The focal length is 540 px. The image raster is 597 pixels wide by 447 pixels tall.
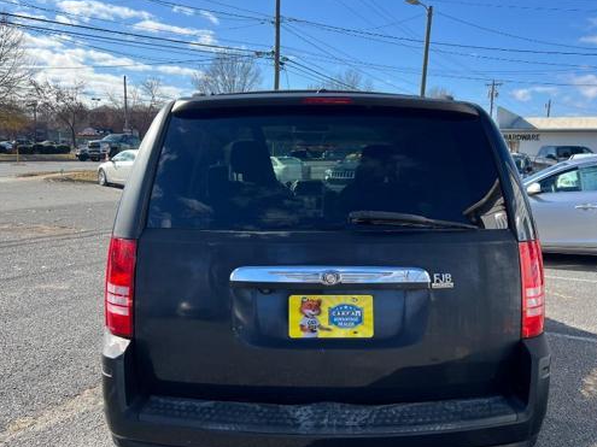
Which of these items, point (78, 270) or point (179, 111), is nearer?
point (179, 111)

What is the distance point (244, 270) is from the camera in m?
2.10

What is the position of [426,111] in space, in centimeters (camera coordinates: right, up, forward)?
(57, 50, 240)

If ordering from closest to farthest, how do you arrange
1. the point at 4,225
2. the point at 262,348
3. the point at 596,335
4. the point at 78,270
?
1. the point at 262,348
2. the point at 596,335
3. the point at 78,270
4. the point at 4,225

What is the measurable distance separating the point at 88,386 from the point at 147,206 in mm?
2026

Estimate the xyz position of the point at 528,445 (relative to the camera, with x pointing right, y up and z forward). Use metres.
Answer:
(0.96, -0.92, 2.18)

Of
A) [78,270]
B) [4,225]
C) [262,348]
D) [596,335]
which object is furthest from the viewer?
[4,225]

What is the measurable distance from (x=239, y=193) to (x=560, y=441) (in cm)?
237

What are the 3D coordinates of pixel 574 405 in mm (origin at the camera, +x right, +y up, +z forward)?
(1833, -1208, 3493)

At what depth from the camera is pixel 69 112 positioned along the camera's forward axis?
7868cm

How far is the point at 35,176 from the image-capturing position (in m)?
23.9

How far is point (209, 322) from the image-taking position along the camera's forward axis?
84.1 inches

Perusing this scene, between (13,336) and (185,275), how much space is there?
320 centimetres

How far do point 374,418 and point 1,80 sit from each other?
2586 inches

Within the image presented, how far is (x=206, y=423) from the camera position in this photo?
2084 millimetres

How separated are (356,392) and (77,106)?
280ft

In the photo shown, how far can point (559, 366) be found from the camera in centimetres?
410

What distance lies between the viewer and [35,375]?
3825mm

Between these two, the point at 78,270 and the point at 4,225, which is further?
the point at 4,225

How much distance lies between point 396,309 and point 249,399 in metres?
0.71

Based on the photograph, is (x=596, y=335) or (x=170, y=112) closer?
(x=170, y=112)

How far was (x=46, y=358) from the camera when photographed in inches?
162

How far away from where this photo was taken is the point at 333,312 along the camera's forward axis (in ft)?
6.97
